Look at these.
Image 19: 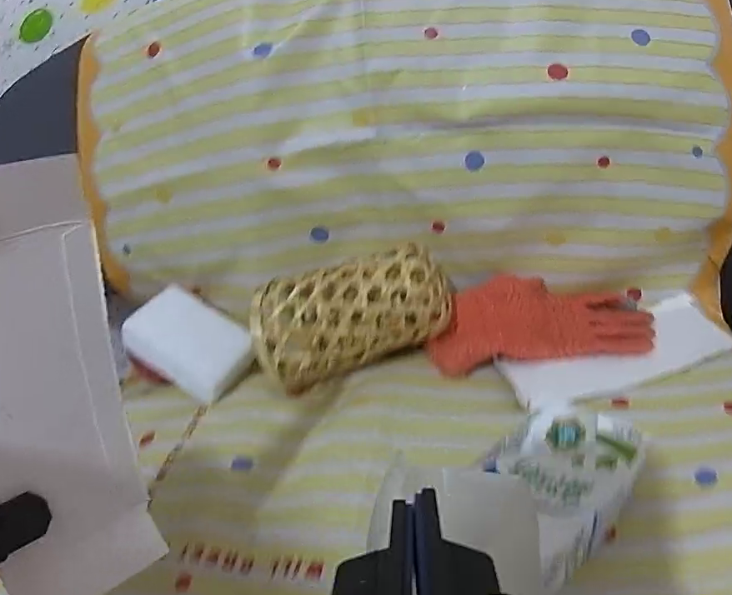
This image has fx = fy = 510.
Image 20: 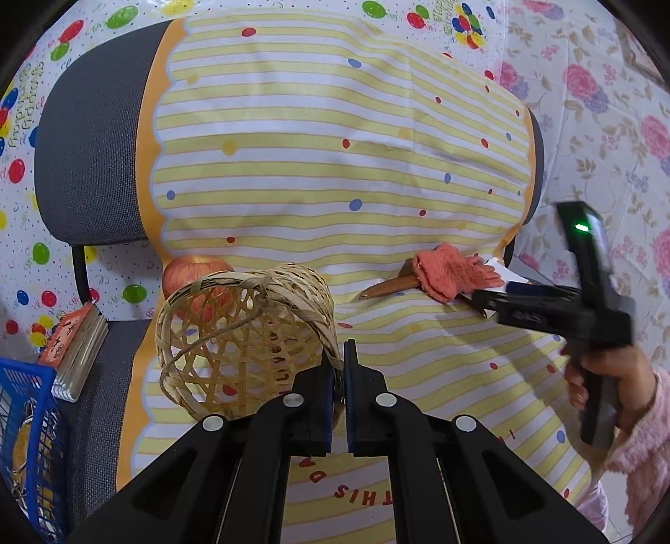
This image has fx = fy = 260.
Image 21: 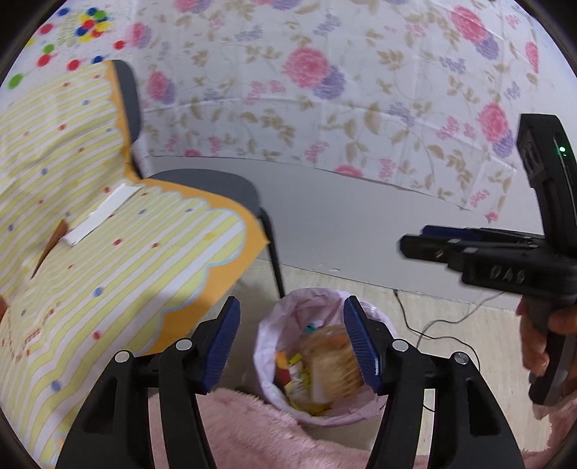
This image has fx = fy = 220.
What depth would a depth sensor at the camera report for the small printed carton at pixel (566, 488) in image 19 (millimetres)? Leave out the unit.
219
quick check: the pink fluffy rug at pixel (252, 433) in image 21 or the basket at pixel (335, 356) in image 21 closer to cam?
pink fluffy rug
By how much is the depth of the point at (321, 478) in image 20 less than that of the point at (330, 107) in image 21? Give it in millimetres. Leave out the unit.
330
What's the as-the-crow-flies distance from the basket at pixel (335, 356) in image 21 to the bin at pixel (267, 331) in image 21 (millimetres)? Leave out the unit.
146
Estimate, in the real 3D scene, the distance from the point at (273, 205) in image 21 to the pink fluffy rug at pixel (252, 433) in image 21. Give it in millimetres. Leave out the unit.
632
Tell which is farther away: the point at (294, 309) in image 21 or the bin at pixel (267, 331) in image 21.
point at (294, 309) in image 21
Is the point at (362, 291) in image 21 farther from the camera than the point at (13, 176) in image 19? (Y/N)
Y
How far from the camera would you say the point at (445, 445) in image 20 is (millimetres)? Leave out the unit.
58
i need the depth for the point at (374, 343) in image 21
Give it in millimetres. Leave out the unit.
76
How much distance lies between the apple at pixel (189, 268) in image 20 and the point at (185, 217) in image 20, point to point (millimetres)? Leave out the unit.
52
